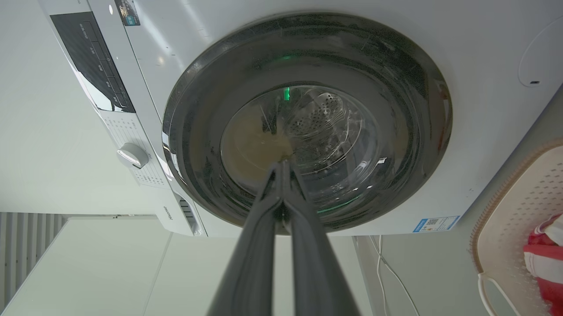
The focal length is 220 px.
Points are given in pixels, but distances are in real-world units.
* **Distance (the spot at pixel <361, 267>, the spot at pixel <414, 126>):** 1265 mm.
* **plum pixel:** Not in this picture.
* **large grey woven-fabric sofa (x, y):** No large grey woven-fabric sofa visible.
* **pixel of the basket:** <519, 219>
